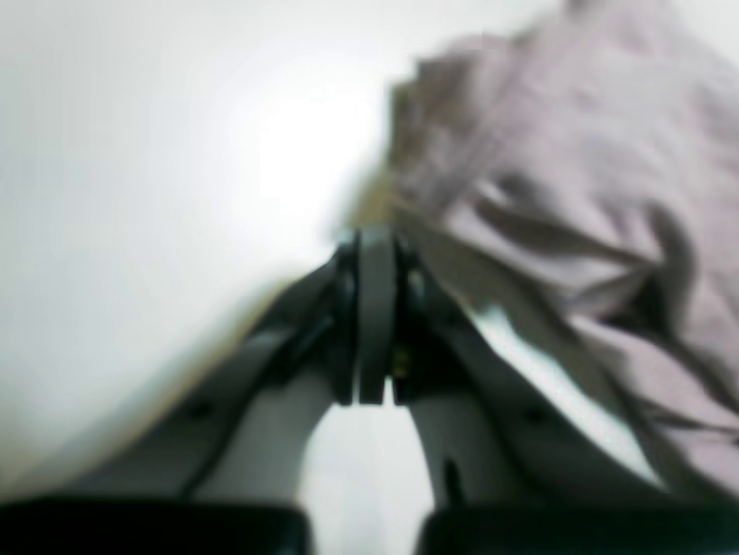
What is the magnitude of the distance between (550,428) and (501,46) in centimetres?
16.0

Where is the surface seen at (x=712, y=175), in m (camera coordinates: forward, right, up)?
(0.207, 0.170, 0.051)

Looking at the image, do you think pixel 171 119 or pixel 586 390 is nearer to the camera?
pixel 171 119

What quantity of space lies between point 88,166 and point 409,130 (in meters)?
0.103

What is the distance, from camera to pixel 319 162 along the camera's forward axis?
0.463 feet

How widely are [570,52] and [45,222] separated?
0.207 meters

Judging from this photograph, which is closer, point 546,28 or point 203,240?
point 203,240

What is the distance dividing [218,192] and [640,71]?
201 millimetres

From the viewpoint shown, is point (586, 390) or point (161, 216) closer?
point (161, 216)

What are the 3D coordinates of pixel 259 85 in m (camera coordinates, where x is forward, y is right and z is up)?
(0.135, -0.036, 0.062)

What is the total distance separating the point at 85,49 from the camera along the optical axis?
0.387 feet

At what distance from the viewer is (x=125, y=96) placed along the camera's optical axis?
121 mm

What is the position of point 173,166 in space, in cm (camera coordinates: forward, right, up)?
(12.5, -5.9, 3.3)

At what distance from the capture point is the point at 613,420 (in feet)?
0.587

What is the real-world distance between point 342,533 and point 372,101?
0.489ft

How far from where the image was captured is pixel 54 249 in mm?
114

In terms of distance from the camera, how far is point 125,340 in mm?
119

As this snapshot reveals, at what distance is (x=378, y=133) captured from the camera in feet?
0.491

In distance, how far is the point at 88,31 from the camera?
0.118 meters

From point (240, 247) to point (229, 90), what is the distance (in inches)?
1.95

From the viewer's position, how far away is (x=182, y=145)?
0.126 metres
